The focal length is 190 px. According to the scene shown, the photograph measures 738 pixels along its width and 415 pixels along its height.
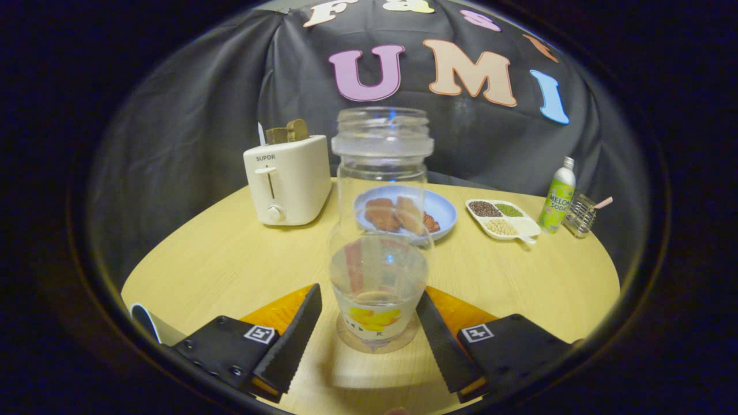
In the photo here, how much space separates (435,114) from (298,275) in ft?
2.278

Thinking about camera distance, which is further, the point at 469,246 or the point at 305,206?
the point at 305,206

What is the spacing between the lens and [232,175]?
0.656 metres

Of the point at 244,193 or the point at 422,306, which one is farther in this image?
the point at 244,193

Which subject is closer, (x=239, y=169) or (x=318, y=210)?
(x=318, y=210)

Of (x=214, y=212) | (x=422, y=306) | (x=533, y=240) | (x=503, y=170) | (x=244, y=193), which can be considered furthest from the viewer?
(x=503, y=170)

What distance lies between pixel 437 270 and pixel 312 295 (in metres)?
0.183

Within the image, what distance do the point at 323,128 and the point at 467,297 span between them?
82.3 cm

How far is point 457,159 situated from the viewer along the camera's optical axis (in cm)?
65.0

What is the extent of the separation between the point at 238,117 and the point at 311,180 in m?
0.708

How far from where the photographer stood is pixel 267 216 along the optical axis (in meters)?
0.335

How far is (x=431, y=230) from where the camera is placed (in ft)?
0.982

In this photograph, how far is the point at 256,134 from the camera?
0.721m

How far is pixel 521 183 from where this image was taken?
0.593m

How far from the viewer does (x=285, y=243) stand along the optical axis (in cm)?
30.0

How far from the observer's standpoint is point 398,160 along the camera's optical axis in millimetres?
71

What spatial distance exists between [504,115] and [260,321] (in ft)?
2.717

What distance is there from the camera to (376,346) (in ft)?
0.448

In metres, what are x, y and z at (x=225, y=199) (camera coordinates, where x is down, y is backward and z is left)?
(-0.059, -0.472, 0.483)

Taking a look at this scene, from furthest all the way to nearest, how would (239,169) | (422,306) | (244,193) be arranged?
(239,169), (244,193), (422,306)

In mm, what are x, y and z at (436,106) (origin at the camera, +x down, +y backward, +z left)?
(-446, -547, -225)

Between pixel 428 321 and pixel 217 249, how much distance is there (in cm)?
38.2

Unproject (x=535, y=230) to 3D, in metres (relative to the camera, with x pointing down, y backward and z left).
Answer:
(0.038, -0.286, -0.338)
